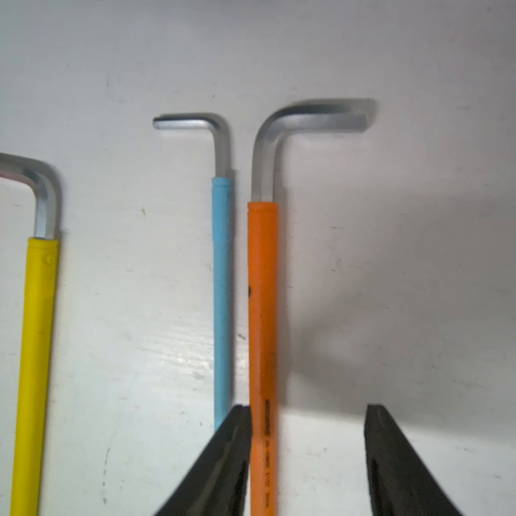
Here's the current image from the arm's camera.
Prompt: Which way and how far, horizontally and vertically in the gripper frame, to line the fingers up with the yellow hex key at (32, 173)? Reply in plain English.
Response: To line the gripper up with the yellow hex key at (32, 173) in its own frame, it should move 11.1 cm left and 6.4 cm up.

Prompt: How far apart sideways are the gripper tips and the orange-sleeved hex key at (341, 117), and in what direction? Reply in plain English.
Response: The sideways correction needed to align the end effector with the orange-sleeved hex key at (341, 117) is 1.4 cm right.

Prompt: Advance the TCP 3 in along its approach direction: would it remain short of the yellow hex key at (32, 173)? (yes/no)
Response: no

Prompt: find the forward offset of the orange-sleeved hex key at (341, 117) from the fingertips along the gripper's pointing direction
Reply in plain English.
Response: Ignoring sideways offset, the orange-sleeved hex key at (341, 117) is ahead of the fingertips along the gripper's pointing direction by 5.5 cm.

